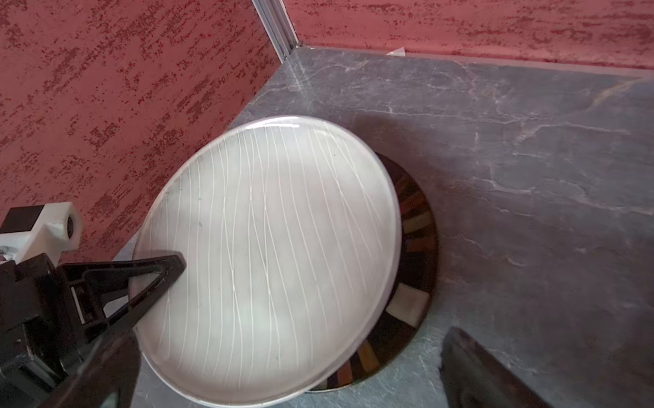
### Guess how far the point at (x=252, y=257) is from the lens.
0.230 metres

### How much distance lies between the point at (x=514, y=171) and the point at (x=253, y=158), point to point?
0.234 metres

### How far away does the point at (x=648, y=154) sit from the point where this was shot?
0.277 metres

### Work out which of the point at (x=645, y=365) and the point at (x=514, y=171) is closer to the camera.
the point at (x=645, y=365)

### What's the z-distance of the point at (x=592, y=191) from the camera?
0.275 metres

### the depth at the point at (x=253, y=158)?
0.264 metres

